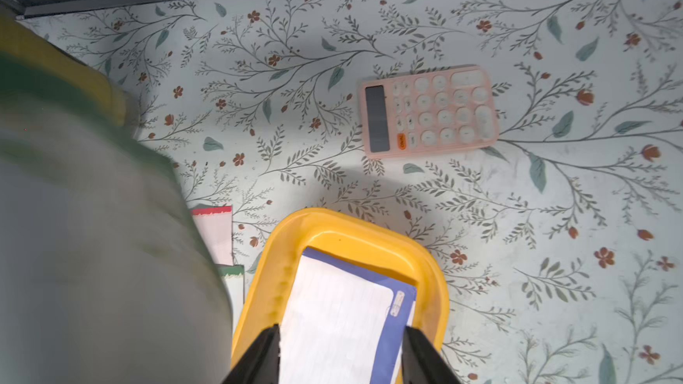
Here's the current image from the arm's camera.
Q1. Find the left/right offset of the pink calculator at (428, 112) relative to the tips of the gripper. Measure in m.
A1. right: 0.089

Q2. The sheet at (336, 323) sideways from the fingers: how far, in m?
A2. left: 0.010

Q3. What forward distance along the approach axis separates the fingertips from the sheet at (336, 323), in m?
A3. 0.122

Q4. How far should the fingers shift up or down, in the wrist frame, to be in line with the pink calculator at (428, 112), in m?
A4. up: 0.034

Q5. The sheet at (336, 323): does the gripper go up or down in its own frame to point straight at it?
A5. down

